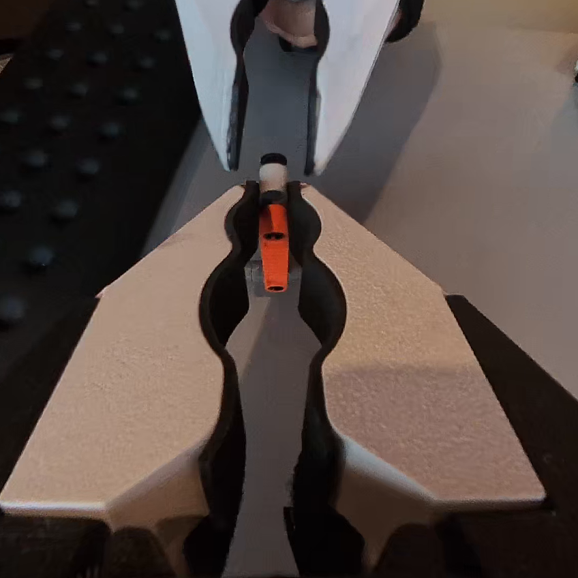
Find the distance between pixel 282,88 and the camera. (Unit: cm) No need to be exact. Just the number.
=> 26
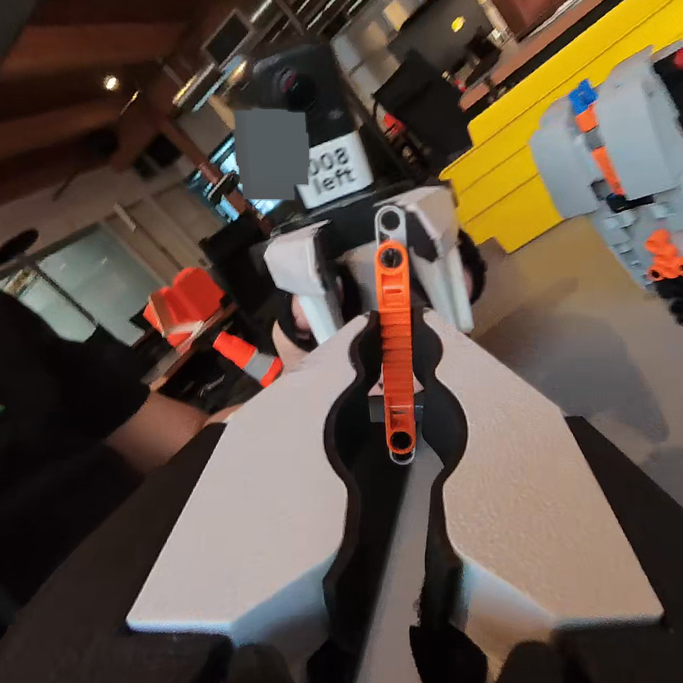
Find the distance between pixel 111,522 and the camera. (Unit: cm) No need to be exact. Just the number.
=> 8
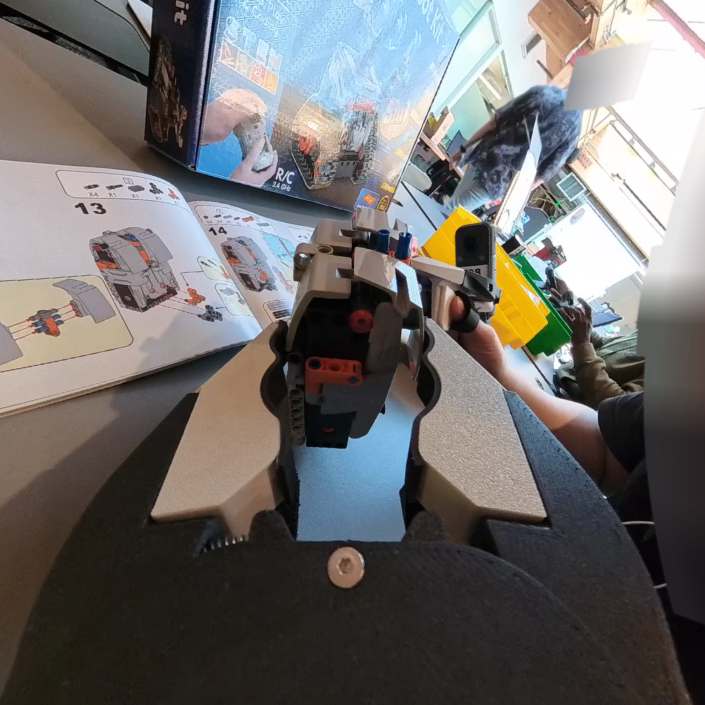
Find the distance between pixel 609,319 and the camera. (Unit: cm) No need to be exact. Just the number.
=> 223
